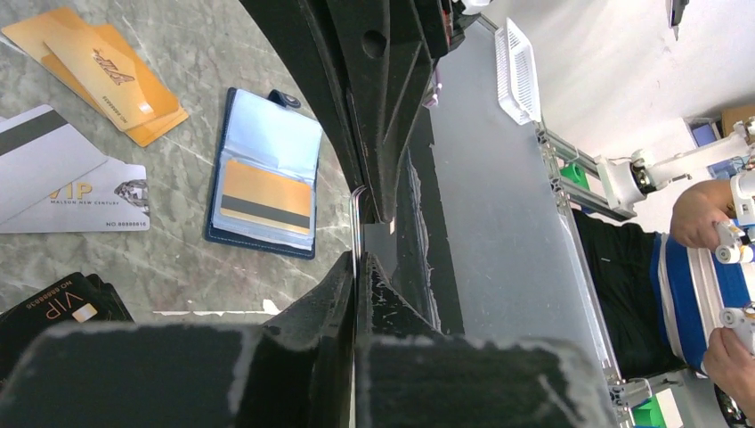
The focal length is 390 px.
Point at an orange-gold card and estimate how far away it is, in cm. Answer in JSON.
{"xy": [132, 97], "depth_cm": 31.3}
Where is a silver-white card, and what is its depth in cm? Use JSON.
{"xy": [101, 204], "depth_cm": 27.5}
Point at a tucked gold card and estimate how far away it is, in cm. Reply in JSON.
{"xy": [265, 200], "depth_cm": 35.3}
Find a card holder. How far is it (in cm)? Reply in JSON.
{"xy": [268, 156], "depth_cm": 37.5}
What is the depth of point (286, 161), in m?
0.386
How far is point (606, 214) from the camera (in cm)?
100.9
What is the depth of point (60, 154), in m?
0.269
